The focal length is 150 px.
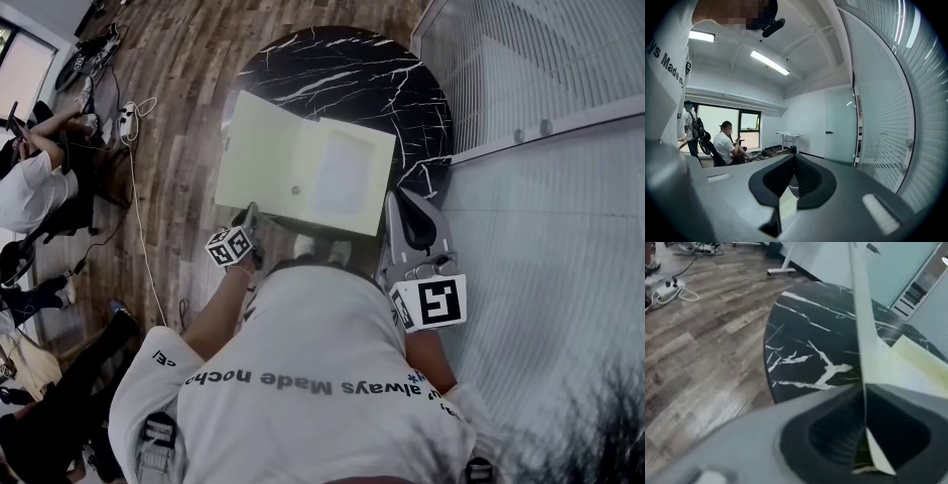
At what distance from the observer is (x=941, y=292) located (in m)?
0.70

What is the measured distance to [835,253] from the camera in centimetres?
174.4

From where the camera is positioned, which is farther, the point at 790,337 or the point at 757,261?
the point at 757,261

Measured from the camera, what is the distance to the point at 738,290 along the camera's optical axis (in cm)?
138.6

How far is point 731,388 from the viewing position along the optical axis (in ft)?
2.92

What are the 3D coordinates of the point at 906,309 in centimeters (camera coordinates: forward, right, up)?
(193.1, 183.1, 84.0)

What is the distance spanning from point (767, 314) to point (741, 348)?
43.6 centimetres

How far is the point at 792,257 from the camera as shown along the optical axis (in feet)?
6.97

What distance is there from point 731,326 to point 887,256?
198.4 cm

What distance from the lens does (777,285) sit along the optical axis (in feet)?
5.62

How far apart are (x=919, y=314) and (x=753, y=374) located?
55.03 inches

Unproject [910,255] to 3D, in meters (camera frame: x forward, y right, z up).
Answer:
(1.190, 1.446, 1.390)

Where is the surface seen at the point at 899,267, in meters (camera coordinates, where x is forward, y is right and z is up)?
(1.376, 1.333, 1.254)

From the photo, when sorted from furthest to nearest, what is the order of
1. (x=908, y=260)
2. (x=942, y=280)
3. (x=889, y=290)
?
1. (x=889, y=290)
2. (x=908, y=260)
3. (x=942, y=280)

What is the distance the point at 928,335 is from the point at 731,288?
5.795ft

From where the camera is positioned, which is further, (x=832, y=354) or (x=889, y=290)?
(x=889, y=290)

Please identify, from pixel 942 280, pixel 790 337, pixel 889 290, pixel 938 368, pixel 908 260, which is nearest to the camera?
pixel 790 337

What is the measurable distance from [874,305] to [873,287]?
5.143 ft

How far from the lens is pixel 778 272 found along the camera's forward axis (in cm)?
185.6

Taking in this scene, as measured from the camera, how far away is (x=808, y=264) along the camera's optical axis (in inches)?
81.11

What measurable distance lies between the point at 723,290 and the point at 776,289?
578 mm

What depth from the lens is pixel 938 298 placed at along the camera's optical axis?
2.400ft
